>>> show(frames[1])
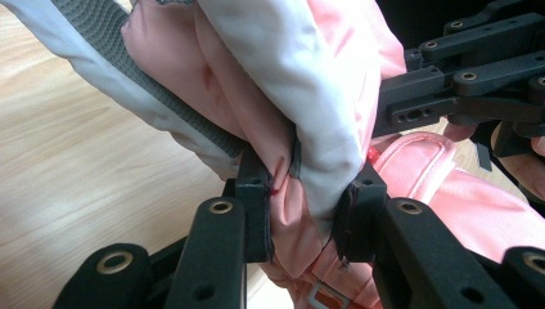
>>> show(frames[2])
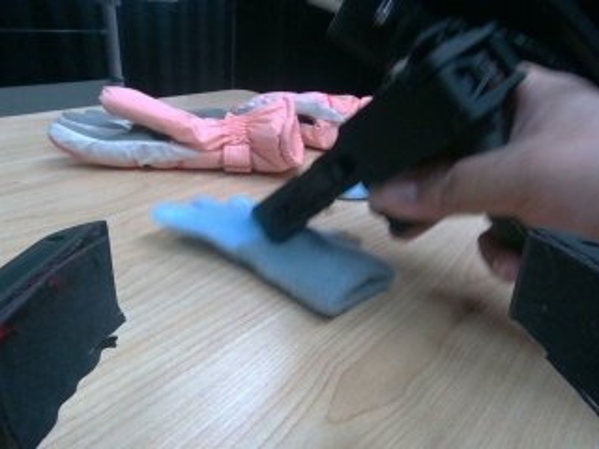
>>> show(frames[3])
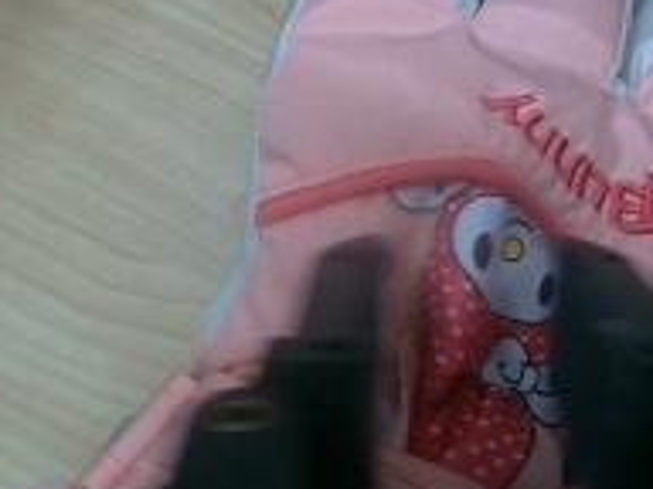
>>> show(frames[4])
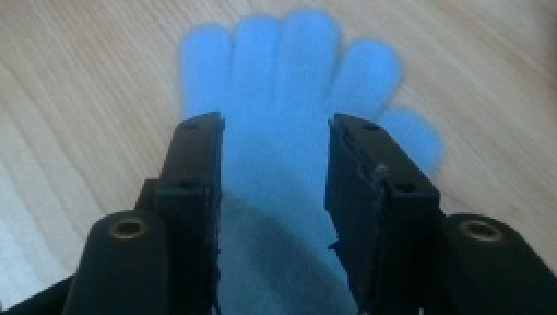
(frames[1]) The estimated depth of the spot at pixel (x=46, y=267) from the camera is 0.183 meters.
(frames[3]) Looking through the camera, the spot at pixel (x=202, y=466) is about 0.062 meters away.
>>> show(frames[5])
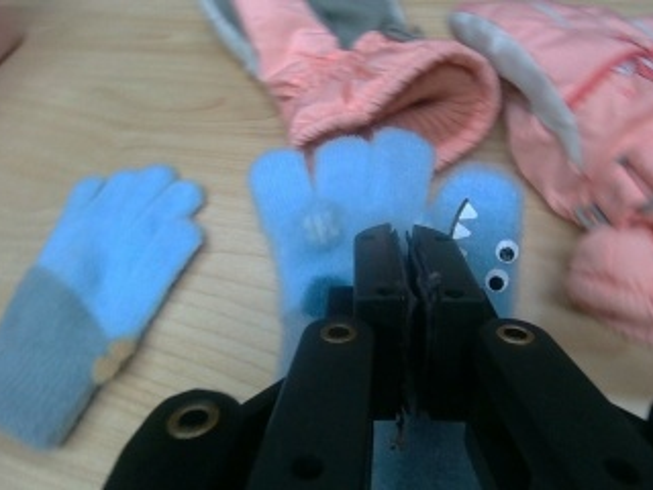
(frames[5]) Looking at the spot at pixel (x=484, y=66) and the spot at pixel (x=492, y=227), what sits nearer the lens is the spot at pixel (x=492, y=227).
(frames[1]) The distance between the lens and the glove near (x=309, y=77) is 0.063 meters.
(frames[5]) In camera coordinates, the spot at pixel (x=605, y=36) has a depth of 0.175 meters.
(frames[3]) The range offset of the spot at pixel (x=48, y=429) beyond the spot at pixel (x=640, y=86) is 0.057 meters.
